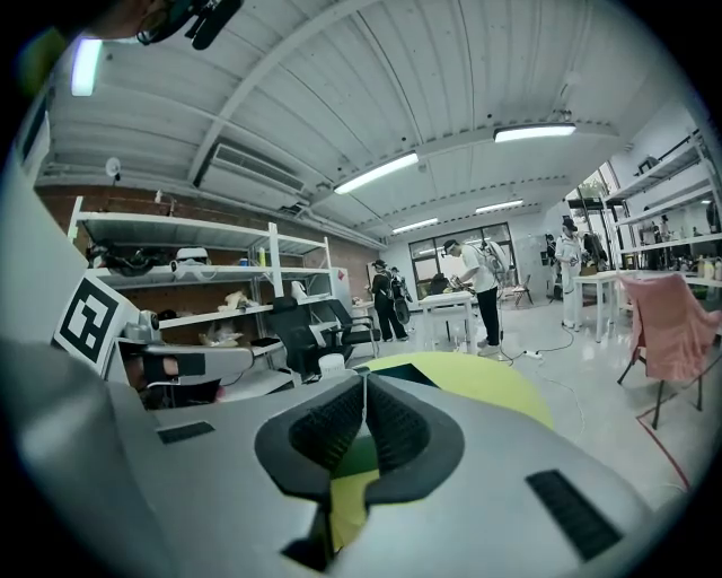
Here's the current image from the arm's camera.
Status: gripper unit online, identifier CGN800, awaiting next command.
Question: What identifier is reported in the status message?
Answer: The identifier is CGN800.

Question: The table seen at [474, 385] is how far from the camera? Reply in plain English.
Answer: The depth is 43 cm.

Question: Of the spot at [516, 331] and the spot at [449, 177], is the latter farther from the camera? Write 1 for yes and 0 for no.
Answer: 1

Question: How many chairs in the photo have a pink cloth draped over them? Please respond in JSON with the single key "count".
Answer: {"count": 1}

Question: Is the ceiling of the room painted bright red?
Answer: No, the ceiling is a pale white or grey colour.

Question: I want to know how far the spot at [439, 291] is from the camera. Reply in plain English.
Answer: The spot at [439, 291] sits about 468 cm away.

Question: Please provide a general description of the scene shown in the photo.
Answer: The photo shows a bright indoor workspace seen through a wide-angle lens, with the dark jaws of a gripper in the foreground above a yellow-green surface. Several people stand around white tables in the background, while shelving units holding assorted items line both sides of the room. Chairs are placed around the floor, and long light fixtures hang from the pale ceiling.

